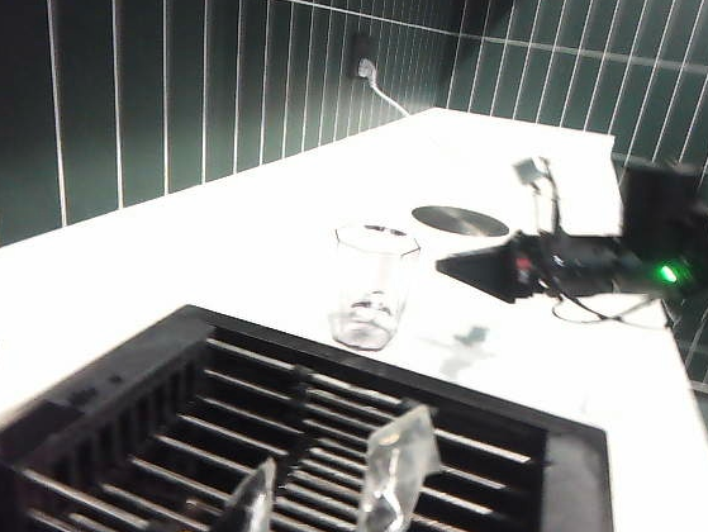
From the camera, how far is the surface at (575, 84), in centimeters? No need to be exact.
185 centimeters
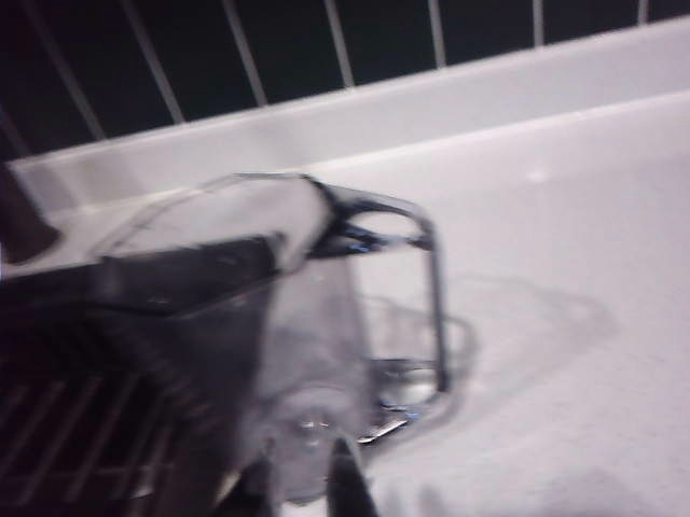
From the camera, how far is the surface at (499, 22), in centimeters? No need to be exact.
38 centimeters
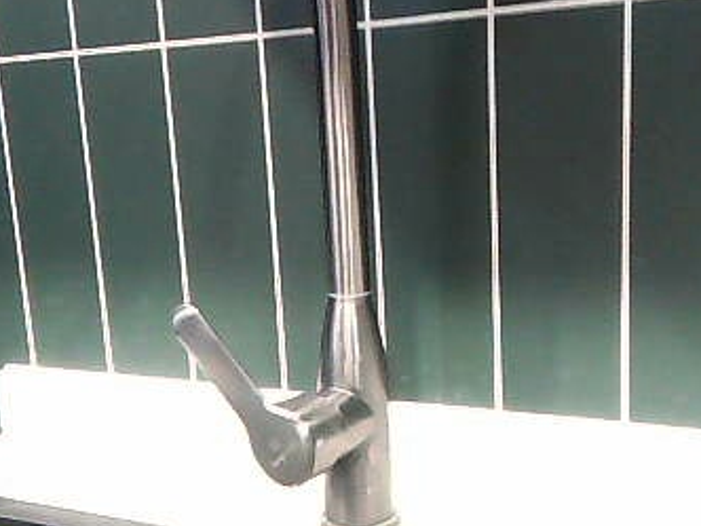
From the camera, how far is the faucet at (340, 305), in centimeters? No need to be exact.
54 centimeters
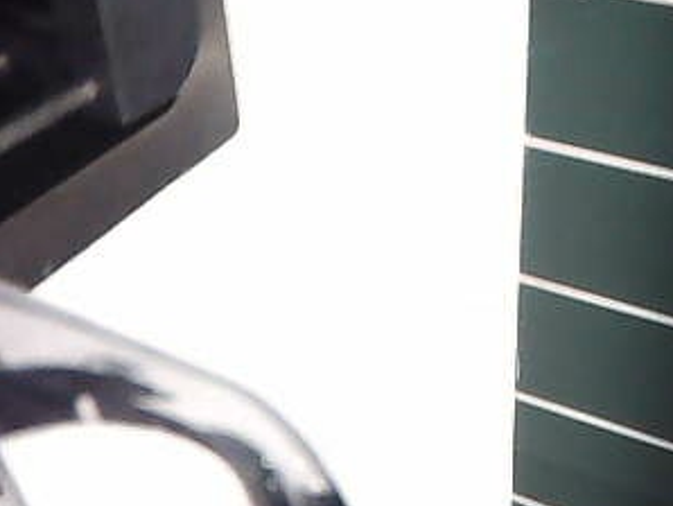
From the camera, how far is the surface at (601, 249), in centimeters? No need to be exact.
45 centimeters
